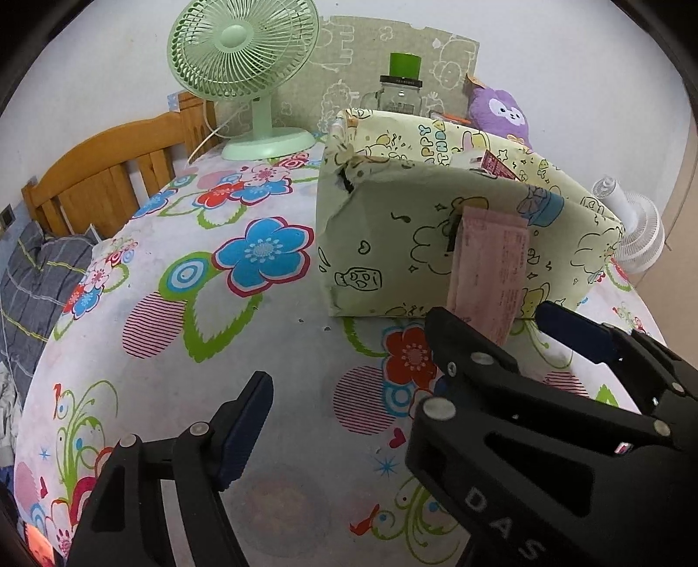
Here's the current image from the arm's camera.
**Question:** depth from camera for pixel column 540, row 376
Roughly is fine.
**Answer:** Approximately 14 centimetres.

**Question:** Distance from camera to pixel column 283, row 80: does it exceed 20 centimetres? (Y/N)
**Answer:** Y.

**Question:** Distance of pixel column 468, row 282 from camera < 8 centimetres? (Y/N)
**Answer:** N.

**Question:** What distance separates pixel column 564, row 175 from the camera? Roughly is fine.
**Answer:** Approximately 15 centimetres.

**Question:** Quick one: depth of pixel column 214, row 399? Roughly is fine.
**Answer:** Approximately 13 centimetres.

